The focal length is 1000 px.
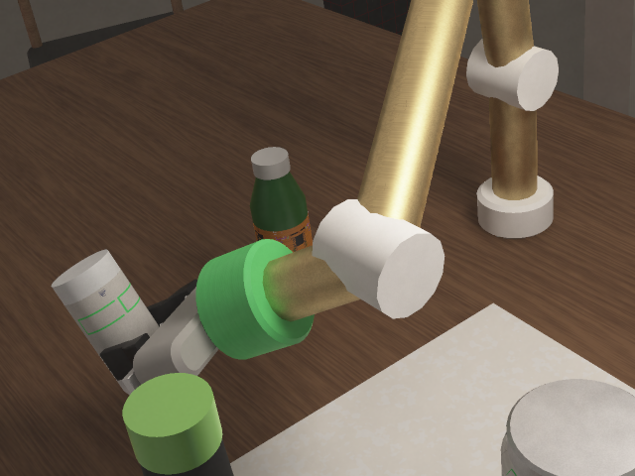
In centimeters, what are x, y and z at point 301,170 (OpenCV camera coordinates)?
(-1.7, -7.2, 105.3)

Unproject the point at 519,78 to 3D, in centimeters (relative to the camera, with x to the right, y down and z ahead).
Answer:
(16.3, -12.9, 80.3)

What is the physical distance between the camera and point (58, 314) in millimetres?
893

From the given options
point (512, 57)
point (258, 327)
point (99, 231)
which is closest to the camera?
point (258, 327)

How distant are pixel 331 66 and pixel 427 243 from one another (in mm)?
745

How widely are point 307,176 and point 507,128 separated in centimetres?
26.0

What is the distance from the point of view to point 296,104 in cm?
118.5

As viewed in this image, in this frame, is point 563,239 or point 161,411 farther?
point 563,239

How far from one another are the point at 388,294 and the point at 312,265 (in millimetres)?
53

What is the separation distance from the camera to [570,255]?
86.8cm

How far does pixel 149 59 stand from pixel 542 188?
662 millimetres

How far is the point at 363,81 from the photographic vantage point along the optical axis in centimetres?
121.3

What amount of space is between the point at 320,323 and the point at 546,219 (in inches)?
9.00

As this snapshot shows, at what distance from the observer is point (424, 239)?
54.7 centimetres

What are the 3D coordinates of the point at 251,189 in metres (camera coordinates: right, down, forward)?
(-0.068, -0.050, 1.032)

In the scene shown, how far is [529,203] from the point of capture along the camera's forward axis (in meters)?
0.880

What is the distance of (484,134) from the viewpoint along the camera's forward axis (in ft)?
3.496

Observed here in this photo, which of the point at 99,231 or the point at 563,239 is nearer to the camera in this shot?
the point at 563,239

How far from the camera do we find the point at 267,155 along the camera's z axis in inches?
31.30

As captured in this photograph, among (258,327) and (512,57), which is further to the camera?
(512,57)

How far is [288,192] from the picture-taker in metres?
0.796

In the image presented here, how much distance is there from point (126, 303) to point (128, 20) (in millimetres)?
3505

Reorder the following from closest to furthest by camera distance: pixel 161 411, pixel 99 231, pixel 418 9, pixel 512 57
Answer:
1. pixel 161 411
2. pixel 418 9
3. pixel 512 57
4. pixel 99 231
